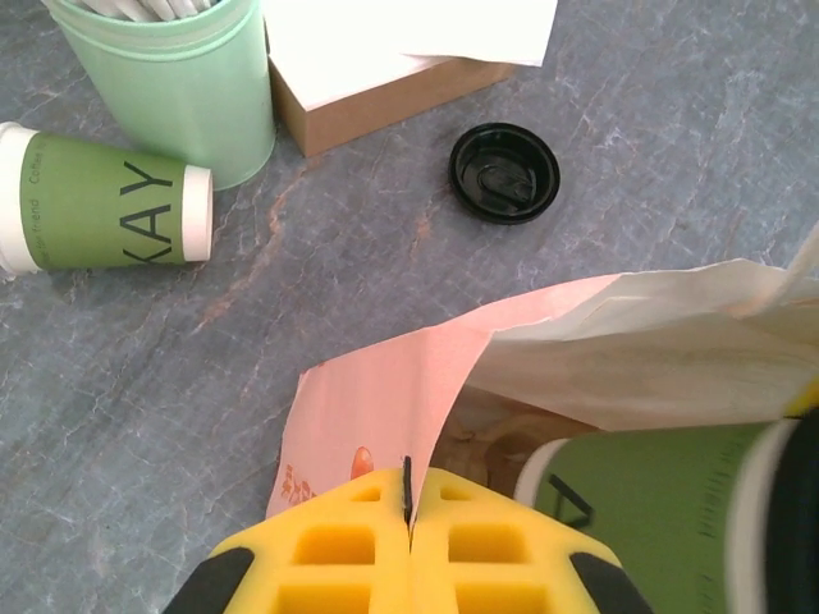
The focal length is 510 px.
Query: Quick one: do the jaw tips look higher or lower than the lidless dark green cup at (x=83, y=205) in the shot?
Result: lower
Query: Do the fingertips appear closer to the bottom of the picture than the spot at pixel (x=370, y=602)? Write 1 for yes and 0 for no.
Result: 0
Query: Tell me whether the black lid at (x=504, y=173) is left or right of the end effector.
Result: right
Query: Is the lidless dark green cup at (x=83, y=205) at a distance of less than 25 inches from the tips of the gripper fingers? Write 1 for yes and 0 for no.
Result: 1
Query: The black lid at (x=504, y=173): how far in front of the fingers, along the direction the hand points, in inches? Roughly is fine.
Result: approx. 14 inches
